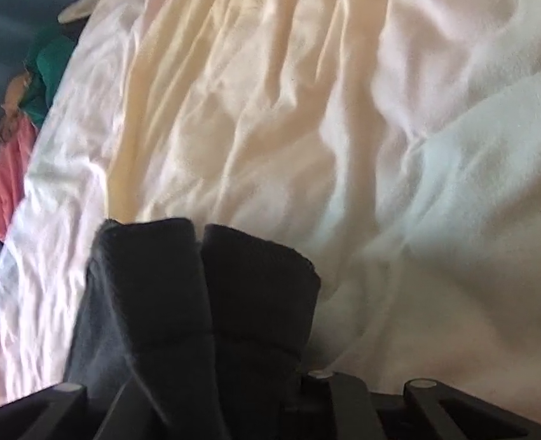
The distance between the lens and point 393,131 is 15.7 cm.
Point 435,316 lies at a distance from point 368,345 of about 2.4 cm.
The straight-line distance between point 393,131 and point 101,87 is 37.1 cm.
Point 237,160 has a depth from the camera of 22.5 cm.
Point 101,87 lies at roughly 44.4 cm from the camera.
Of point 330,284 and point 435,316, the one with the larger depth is point 330,284.
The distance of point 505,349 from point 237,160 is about 15.4 cm.
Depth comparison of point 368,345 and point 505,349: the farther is point 368,345.
